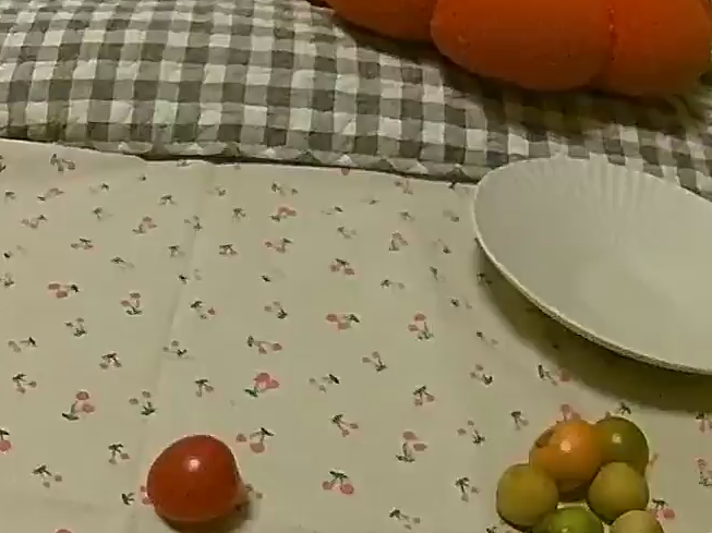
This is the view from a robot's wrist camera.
Query: Is the red tomato at pixel (192, 481) less broad than 0.05 m?
Result: Yes
Query: right or left: where does the red tomato at pixel (192, 481) have to go to get to the cherry-print cloth at pixel (64, 314)?
Result: Left
Query: On the screen, to get to the cherry-print cloth at pixel (64, 314), which vertical direction does the red tomato at pixel (192, 481) need to take?
Result: Up
